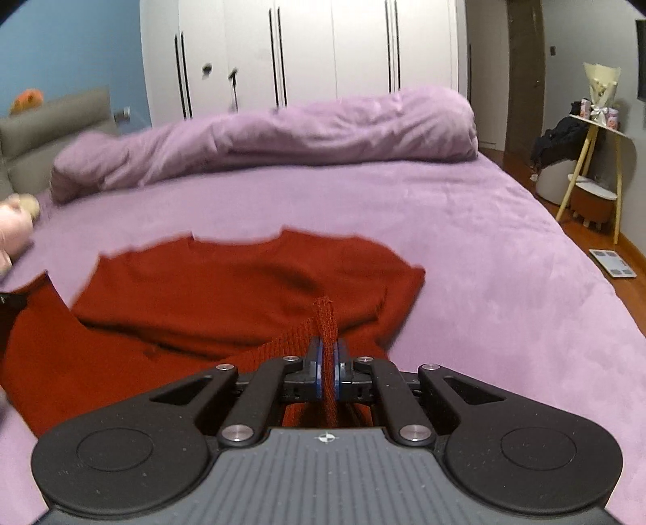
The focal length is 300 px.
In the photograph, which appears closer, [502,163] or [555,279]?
[555,279]

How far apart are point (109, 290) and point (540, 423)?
43.4cm

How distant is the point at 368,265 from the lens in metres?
0.335

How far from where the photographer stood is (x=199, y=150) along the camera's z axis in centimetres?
78.9

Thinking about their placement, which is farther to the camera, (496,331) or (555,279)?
(555,279)

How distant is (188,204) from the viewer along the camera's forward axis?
0.619 meters

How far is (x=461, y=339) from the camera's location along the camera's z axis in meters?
0.249

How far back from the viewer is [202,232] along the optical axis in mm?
485

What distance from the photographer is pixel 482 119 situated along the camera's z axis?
2.983 meters

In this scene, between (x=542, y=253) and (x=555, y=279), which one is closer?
(x=555, y=279)

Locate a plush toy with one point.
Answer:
(12, 226)

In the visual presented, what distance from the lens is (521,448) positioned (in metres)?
0.044

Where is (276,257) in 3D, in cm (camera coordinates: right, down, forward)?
(-5.9, -1.9, 34.6)

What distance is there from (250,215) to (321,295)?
11.24 inches

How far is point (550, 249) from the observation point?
0.348 metres

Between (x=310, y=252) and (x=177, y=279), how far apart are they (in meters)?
0.171

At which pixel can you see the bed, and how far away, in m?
[464,226], 0.416 m

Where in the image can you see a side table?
[593, 130]

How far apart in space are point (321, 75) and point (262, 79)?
1.397ft

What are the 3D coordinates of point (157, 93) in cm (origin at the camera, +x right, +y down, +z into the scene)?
(-140.4, -149.5, 186.9)
